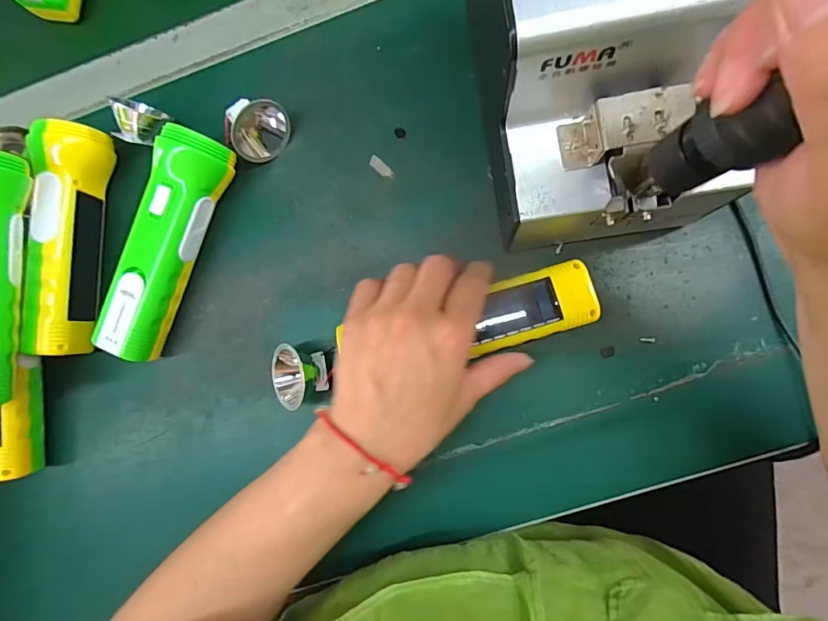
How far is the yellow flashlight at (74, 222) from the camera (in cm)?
33.4
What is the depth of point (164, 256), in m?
0.308
